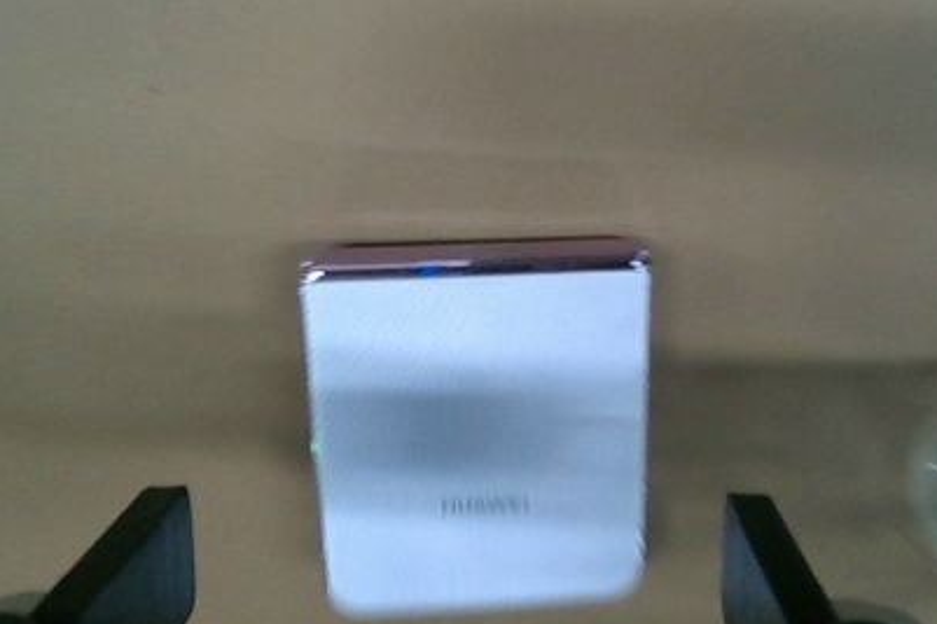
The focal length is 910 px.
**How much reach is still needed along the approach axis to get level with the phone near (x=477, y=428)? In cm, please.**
4.6 cm

